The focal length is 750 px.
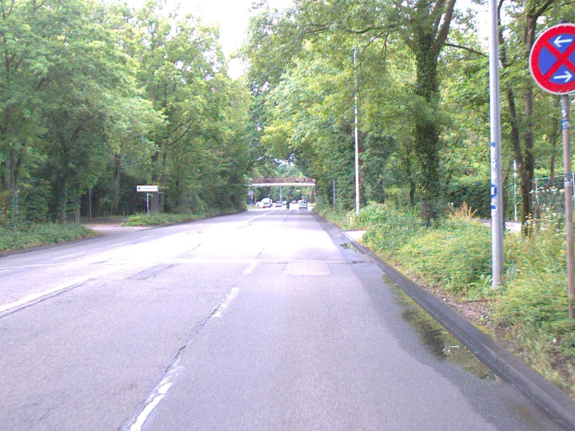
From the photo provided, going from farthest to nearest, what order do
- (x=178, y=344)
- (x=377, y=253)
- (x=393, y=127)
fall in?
(x=377, y=253), (x=393, y=127), (x=178, y=344)

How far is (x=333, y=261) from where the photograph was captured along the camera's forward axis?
62.3ft

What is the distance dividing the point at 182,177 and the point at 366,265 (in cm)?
5289

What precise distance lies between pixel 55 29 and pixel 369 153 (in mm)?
16232

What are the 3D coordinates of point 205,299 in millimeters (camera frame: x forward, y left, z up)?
(11482, 1239, -1215)

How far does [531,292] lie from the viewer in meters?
7.75

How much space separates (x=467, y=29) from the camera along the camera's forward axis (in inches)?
945

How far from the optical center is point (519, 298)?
26.1ft

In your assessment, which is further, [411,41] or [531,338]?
[411,41]

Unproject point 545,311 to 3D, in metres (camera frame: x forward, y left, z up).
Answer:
(7.19, -2.51, -0.89)

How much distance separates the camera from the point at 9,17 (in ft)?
88.9

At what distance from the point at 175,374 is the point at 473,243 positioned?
24.0 ft

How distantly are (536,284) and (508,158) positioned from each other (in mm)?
5210

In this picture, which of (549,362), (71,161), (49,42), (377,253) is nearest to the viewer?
(549,362)

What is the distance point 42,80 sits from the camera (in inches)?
1176

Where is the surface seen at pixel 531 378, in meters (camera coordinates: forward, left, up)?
(6.17, -2.02, -1.29)

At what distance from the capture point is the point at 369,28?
1905 centimetres

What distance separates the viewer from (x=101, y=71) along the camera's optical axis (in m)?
30.3

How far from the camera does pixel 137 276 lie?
1492cm

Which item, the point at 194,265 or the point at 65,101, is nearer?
the point at 194,265

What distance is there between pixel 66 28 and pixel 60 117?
4708 millimetres

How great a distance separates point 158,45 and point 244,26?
44236 mm

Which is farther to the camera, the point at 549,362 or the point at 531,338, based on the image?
the point at 531,338
